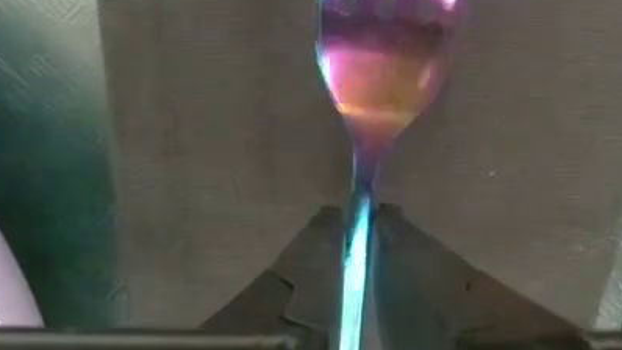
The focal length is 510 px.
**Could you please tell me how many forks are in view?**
There is one fork in view.

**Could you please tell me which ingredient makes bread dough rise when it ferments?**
Yeast.

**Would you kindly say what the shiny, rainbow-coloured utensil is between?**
It is between the two dark gripper fingers.

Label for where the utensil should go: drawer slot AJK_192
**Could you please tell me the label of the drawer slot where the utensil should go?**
AJK_192

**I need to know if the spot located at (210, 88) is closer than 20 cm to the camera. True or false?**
True

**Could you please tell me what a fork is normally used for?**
Picking up and eating food.

